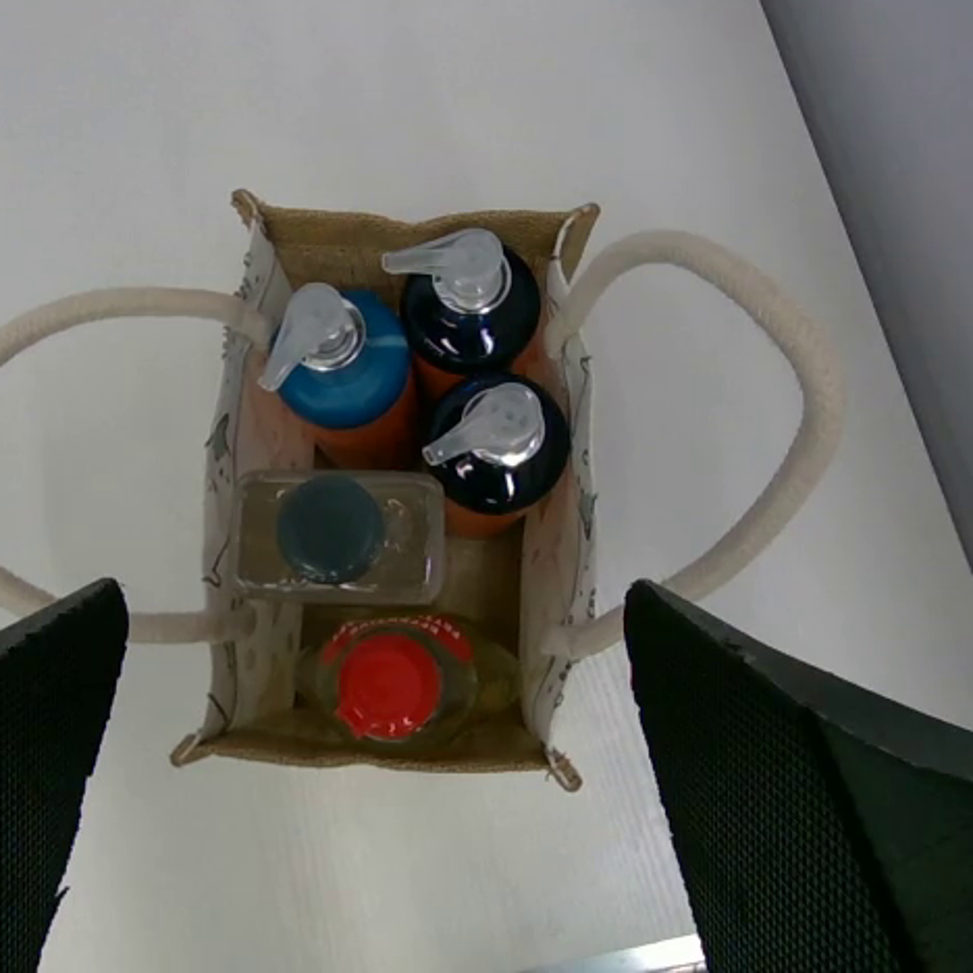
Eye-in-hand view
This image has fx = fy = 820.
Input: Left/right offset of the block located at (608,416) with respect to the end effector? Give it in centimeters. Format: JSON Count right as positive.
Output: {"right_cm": null}
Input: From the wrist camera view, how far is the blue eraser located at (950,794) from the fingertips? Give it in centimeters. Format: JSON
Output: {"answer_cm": null}
Input: Do you see a dark cap anywhere? Format: JSON
Output: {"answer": true}
Input: Is a red cap visible? Format: JSON
Output: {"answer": true}
